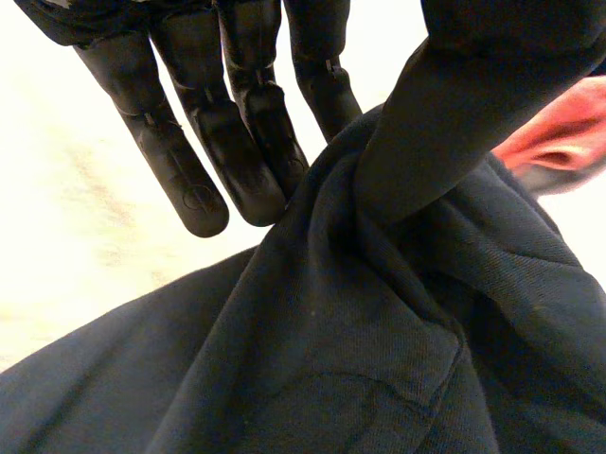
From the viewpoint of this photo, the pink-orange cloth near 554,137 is 51.2 centimetres away.
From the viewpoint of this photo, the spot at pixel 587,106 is 46.8 centimetres away.
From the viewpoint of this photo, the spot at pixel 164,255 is 63.4 centimetres away.
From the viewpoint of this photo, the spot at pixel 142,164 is 63.4 centimetres away.
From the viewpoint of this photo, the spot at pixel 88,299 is 57.0 centimetres away.
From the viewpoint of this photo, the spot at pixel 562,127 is 49.9 centimetres away.
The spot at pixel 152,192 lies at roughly 63.7 centimetres from the camera.
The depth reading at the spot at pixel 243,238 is 71.0 centimetres.
